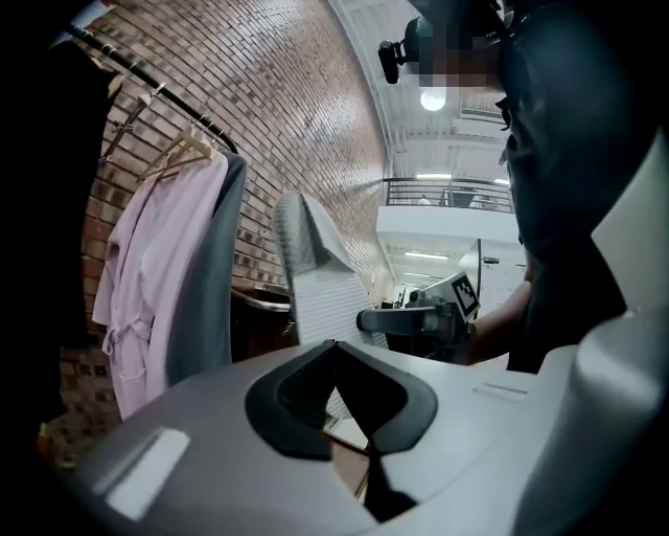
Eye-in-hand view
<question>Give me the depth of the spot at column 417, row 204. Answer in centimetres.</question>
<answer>301.5 cm</answer>
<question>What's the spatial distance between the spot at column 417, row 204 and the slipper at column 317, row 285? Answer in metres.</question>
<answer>3.609 m</answer>
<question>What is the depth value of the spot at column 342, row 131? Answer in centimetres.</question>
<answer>149.8 cm</answer>
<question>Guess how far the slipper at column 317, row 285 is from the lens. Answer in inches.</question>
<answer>7.0 in</answer>
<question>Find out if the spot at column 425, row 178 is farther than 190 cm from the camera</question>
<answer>yep</answer>
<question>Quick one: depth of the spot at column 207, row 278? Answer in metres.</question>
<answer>0.211 m</answer>
